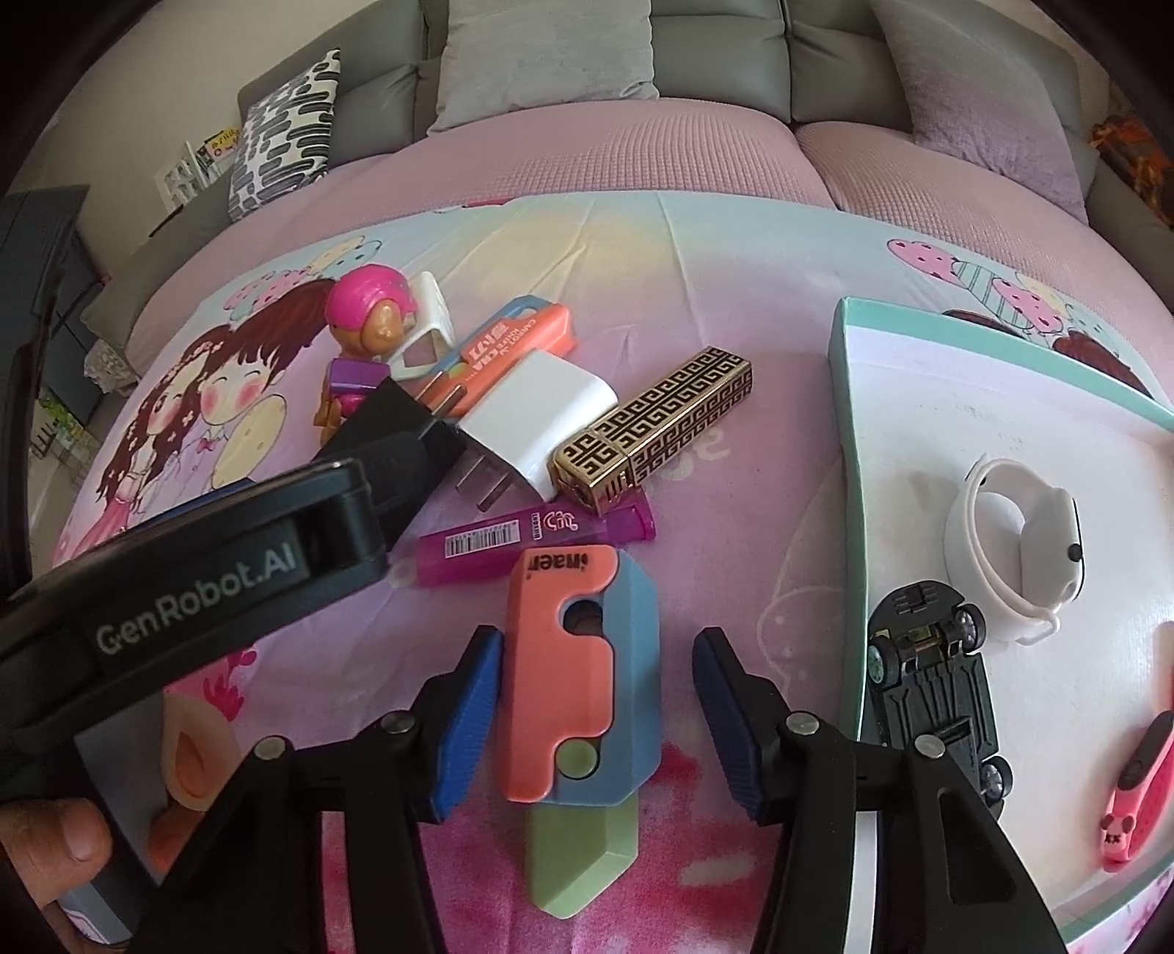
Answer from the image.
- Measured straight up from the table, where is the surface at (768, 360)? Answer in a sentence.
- Its height is 0.0 inches.
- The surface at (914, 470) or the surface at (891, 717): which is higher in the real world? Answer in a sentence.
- The surface at (891, 717) is higher.
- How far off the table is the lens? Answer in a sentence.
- The camera is at 5.0 inches.
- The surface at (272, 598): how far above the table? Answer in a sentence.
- It's 3.3 inches up.
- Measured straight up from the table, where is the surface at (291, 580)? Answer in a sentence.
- Its height is 3.3 inches.
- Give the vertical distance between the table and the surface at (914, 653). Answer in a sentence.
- It's 1.0 inches up.
